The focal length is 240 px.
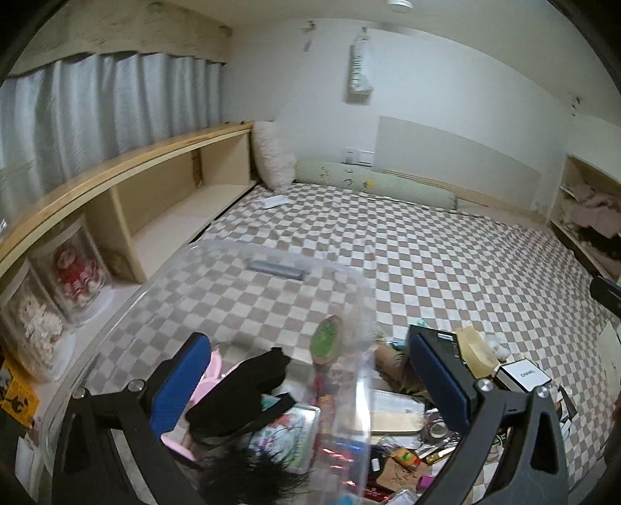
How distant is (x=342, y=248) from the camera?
71.7cm

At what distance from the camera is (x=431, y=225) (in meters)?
0.900

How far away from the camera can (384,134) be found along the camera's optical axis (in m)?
1.045

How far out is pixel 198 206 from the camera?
81.9 cm

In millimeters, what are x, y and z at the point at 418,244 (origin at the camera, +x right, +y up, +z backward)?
(389, 77, -772)

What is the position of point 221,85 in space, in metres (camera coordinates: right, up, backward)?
(-0.479, 1.000, -0.979)

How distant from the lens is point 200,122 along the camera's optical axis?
2.976ft

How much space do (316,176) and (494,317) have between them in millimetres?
968

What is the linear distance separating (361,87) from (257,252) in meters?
0.996

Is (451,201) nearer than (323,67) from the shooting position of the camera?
No

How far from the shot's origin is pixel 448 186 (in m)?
1.115

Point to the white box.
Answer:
(525, 376)

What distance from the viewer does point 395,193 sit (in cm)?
107.9

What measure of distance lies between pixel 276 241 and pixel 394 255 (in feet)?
1.198

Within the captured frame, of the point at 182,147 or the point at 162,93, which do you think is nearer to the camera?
the point at 182,147

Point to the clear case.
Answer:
[78, 274]

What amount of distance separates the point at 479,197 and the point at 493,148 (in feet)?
1.034

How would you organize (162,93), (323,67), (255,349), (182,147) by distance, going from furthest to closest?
(323,67) > (162,93) > (182,147) > (255,349)

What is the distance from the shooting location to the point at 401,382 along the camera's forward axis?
0.350m
